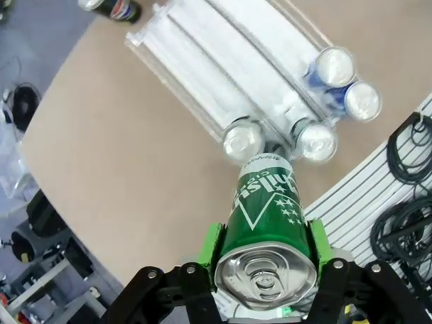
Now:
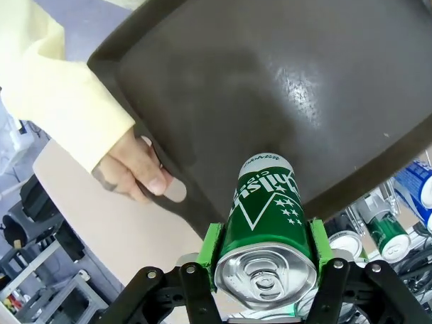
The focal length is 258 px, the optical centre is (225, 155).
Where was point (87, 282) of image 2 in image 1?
[97, 299]
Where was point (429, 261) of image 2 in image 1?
[425, 214]
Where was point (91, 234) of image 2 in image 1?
[64, 203]
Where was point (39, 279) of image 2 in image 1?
[54, 302]
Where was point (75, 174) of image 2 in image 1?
[49, 146]
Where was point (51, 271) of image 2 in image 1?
[64, 292]
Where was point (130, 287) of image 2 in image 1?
on the gripper
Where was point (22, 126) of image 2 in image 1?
hidden
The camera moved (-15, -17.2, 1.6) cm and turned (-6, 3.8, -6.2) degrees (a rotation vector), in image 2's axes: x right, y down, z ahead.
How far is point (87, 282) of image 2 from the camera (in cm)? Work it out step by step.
Match in image 1: (97, 299)
Lens distortion: too large to triangulate
Estimated depth ≈ 184.7 cm
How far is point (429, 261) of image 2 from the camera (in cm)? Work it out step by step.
Match in image 1: (425, 214)
Lens distortion: too large to triangulate
Estimated depth ≈ 57.5 cm
